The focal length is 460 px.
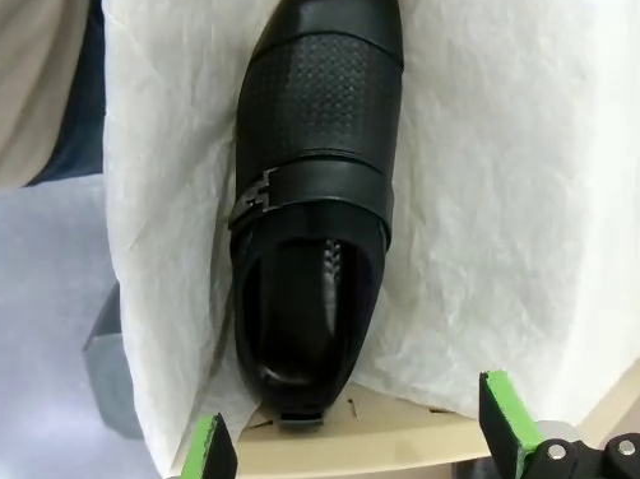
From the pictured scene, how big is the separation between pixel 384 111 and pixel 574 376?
0.584 ft

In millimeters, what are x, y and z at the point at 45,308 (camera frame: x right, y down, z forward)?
(-846, 208, 1244)

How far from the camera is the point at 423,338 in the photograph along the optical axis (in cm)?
25.5

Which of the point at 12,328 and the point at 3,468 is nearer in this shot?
the point at 12,328

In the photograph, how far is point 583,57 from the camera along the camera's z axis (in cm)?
17.4

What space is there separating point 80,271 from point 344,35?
1239mm

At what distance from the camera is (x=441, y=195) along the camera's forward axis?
0.241 metres

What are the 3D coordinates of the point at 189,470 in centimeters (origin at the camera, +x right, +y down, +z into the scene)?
(-3.4, 5.9, 10.6)

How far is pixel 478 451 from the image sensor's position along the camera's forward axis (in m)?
0.223

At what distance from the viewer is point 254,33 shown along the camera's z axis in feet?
0.868

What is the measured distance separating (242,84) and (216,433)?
20.1 cm

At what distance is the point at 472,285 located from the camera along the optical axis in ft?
0.771

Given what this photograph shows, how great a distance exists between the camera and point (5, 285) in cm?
120.9

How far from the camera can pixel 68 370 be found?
1.304 metres

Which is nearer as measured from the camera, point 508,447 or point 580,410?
point 508,447

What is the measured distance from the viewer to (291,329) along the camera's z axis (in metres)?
0.224

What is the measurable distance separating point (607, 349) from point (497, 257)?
0.412 feet

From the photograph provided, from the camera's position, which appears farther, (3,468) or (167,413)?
(3,468)

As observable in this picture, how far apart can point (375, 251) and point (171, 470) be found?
0.146 metres

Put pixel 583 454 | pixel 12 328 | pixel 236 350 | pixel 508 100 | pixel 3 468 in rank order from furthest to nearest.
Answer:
pixel 3 468, pixel 12 328, pixel 236 350, pixel 508 100, pixel 583 454

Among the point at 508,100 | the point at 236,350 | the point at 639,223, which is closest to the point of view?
the point at 508,100

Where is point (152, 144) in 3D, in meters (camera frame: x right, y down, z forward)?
(-0.070, -0.040, 0.182)

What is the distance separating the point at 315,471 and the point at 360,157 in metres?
0.159
